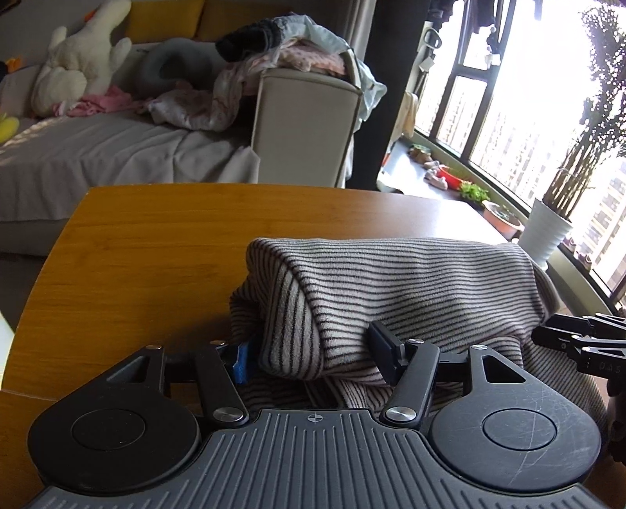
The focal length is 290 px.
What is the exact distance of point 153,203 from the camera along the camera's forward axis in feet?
0.903

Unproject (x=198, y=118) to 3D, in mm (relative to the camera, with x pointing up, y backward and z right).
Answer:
(370, -665, -302)

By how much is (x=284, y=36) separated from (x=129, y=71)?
775 mm

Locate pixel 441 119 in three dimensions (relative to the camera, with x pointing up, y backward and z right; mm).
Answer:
(1635, -2933, 1511)

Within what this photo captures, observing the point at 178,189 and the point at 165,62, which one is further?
the point at 165,62

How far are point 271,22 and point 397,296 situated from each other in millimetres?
674

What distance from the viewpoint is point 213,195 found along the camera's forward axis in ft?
1.015

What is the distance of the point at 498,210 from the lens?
185.9 cm

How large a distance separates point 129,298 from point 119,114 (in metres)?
0.906

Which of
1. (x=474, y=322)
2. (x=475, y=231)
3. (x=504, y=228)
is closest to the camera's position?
(x=474, y=322)

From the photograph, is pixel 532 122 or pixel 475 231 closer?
pixel 475 231

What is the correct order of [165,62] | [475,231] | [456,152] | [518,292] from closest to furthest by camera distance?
[518,292] < [475,231] < [165,62] < [456,152]

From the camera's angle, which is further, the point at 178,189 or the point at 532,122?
the point at 532,122

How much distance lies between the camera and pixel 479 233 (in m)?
0.391

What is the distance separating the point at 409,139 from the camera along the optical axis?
10.867ft

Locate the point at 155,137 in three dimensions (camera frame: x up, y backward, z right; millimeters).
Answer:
(315, -634, -412)

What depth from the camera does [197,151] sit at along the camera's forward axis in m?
0.632

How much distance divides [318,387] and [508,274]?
17.8 cm

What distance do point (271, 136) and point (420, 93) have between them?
3.584 m

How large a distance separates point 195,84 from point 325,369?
1172mm

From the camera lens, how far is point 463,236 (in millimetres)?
369

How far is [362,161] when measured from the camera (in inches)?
49.98

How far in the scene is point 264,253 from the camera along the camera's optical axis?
13.4 cm
